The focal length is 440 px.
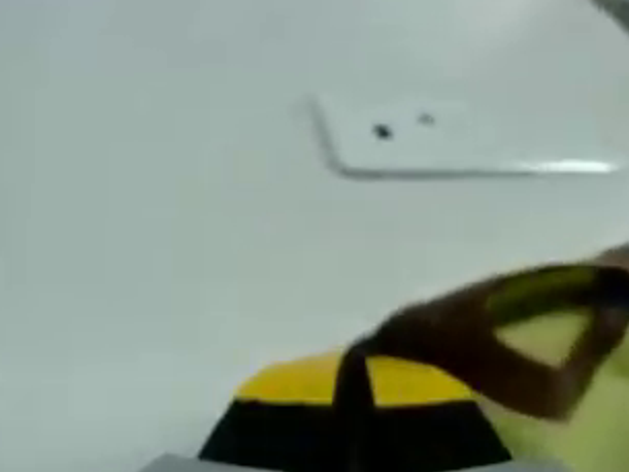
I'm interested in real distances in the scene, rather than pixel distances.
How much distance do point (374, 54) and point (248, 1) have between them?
96mm

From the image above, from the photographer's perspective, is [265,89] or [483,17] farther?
[483,17]

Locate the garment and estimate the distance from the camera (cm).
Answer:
(603, 400), 14.8 cm

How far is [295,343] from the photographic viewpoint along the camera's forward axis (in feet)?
0.48

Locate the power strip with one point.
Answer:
(465,137)

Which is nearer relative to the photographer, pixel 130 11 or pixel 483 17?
pixel 130 11

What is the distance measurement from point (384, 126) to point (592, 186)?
157 mm

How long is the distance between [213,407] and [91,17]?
0.741 ft

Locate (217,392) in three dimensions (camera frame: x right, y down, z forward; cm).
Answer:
(-3.0, 4.9, 12.9)

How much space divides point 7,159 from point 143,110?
0.225 ft

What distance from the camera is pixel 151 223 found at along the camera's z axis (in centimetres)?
15.6

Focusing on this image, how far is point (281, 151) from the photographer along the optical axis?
195 millimetres

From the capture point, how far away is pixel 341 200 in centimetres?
18.8

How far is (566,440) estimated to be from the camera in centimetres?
13.6

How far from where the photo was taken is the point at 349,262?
171 mm

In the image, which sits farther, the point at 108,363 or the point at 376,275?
the point at 376,275

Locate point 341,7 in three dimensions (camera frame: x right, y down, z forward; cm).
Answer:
(1.9, -17.3, 30.0)

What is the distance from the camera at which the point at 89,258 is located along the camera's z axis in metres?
0.14

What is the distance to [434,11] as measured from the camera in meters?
0.35
